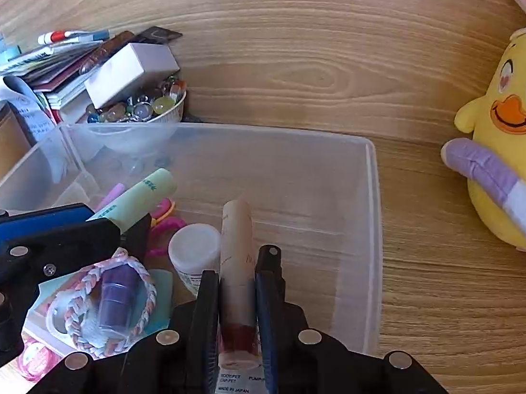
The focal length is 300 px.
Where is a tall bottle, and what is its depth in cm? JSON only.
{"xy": [236, 269], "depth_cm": 12.3}
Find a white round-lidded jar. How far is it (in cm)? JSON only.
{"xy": [194, 247], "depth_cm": 14.8}
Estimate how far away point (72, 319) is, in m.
0.143
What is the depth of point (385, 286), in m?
0.172
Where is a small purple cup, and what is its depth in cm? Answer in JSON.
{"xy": [117, 295], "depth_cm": 15.8}
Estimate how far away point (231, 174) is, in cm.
21.4
